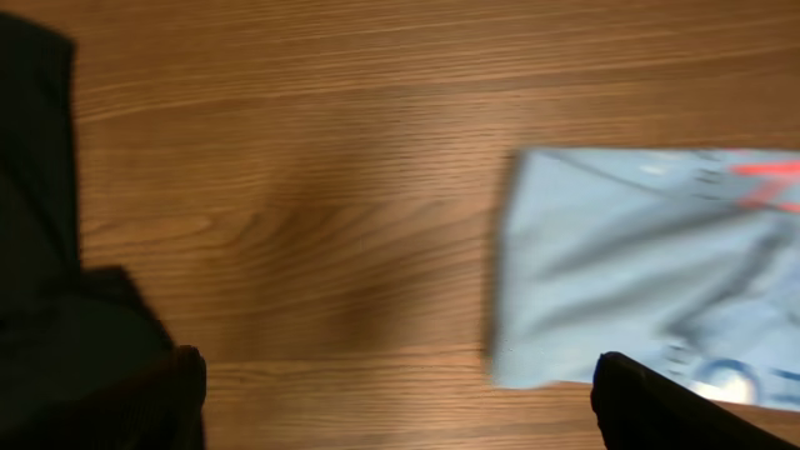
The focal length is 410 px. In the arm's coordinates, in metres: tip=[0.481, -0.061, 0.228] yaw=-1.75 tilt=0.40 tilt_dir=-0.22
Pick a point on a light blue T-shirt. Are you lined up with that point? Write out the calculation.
Light blue T-shirt: at (648, 273)
Where the gripper would land: (395, 251)
Gap right in the picture ≈ 0.200 m
Gap up in the picture ≈ -0.014 m
Picture right, in the arm's axes = (cos(yaw), sin(yaw)) = (cos(-1.75), sin(-1.75)) = (-0.178, -0.984)
Picture up, in the arm's axes = (-sin(yaw), cos(yaw)) = (0.984, -0.178)
Move = gap right × picture right + gap up × picture up = 0.200 × (-0.178, -0.984) + (-0.014) × (0.984, -0.178) = (-0.049, -0.194) m
Goal = tip + move = (0.481, -0.061) + (-0.049, -0.194) = (0.432, -0.255) m
Length of the move = √((-0.049)² + (-0.194)²) = 0.200 m
Lined up (within 0.02 m)? 0.200 ≥ 0.02, so no
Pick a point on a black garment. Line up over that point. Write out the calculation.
Black garment: at (84, 339)
Where the gripper would land: (395, 251)
Gap right in the picture ≈ -0.245 m
Gap up in the picture ≈ -0.072 m
Picture right, in the arm's axes = (cos(yaw), sin(yaw)) = (cos(-1.75), sin(-1.75)) = (-0.178, -0.984)
Picture up, in the arm's axes = (-sin(yaw), cos(yaw)) = (0.984, -0.178)
Move = gap right × picture right + gap up × picture up = -0.245 × (-0.178, -0.984) + (-0.072) × (0.984, -0.178) = (-0.027, 0.254) m
Goal = tip + move = (0.481, -0.061) + (-0.027, 0.254) = (0.454, 0.193) m
Length of the move = √((-0.027)² + 0.254²) = 0.255 m
Already lined up (within 0.02 m)? 0.255 ≥ 0.02, so no
